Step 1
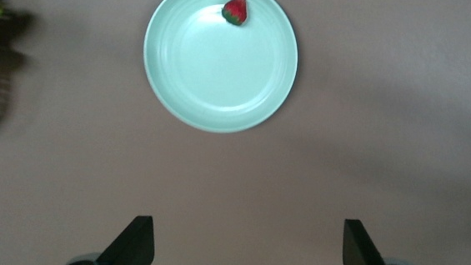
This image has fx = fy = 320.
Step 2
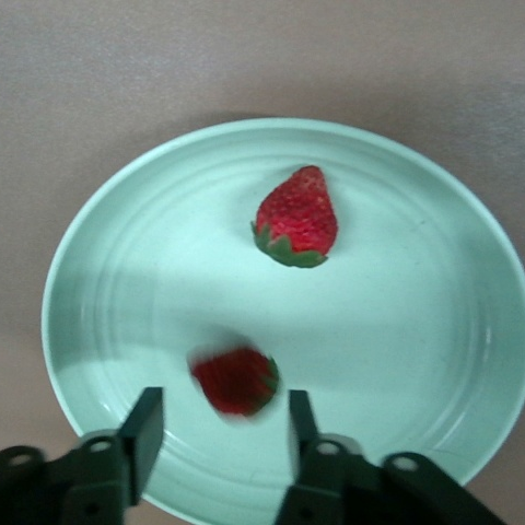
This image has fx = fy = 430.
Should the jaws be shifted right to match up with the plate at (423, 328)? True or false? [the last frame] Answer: true
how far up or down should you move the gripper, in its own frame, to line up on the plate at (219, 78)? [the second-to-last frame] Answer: Offset is 8.7 centimeters up.
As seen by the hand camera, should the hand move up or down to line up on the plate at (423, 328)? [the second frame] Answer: Up, in the camera frame.
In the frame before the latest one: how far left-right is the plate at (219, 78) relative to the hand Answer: 5.9 centimeters left, approximately.
